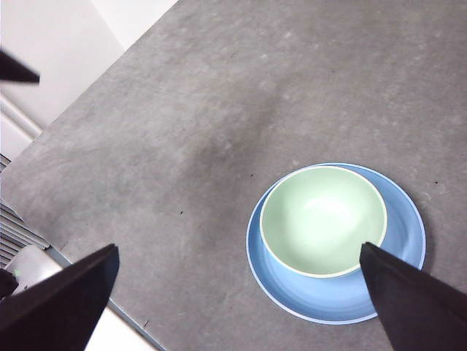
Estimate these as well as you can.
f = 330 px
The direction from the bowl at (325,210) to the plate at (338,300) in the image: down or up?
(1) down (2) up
1
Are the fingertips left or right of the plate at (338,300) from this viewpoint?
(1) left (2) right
1
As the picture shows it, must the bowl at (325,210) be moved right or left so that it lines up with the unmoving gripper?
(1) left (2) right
1
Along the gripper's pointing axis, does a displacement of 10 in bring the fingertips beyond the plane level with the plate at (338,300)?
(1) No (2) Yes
2
